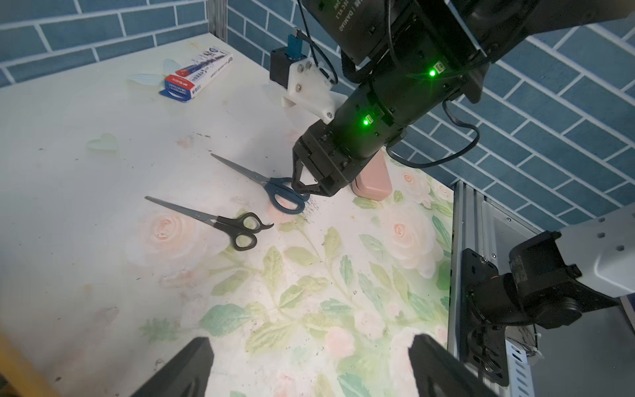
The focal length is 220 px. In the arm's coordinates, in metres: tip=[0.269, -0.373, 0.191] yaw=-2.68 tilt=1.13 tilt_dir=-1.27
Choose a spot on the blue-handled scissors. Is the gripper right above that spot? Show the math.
Blue-handled scissors: pixel (278, 196)
Where the gripper would land: (257, 366)
Offset right in the picture ~ 0.002 m
Offset up in the picture ~ 0.207 m
Picture right, in the arm's axes = (cos(yaw), sin(yaw)) = (cos(-2.68), sin(-2.68)) = (-0.895, -0.445)
Picture up, in the arm's axes = (-sin(yaw), cos(yaw)) = (0.445, -0.895)
Move = offset right * picture right + offset up * picture up = 0.002 * (-0.895, -0.445) + 0.207 * (0.445, -0.895) = (0.090, -0.186) m
Goal = tip + move = (0.269, -0.373) + (0.090, -0.186) = (0.359, -0.559) m
Distance to move = sqrt(0.090**2 + (-0.186)**2) = 0.207 m
Lined up (within 0.02 m)? 0.207 >= 0.02, so no
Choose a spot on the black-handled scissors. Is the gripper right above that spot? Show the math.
Black-handled scissors: pixel (237, 227)
Where the gripper would land: (257, 366)
Offset right in the picture ~ -0.047 m
Offset up in the picture ~ 0.143 m
Picture right, in the arm's axes = (cos(yaw), sin(yaw)) = (cos(-2.68), sin(-2.68)) = (-0.895, -0.445)
Picture up, in the arm's axes = (-sin(yaw), cos(yaw)) = (0.445, -0.895)
Move = offset right * picture right + offset up * picture up = -0.047 * (-0.895, -0.445) + 0.143 * (0.445, -0.895) = (0.106, -0.107) m
Goal = tip + move = (0.269, -0.373) + (0.106, -0.107) = (0.375, -0.480) m
Distance to move = sqrt(0.106**2 + (-0.107)**2) = 0.151 m
Lined up (within 0.02 m)? 0.151 >= 0.02, so no
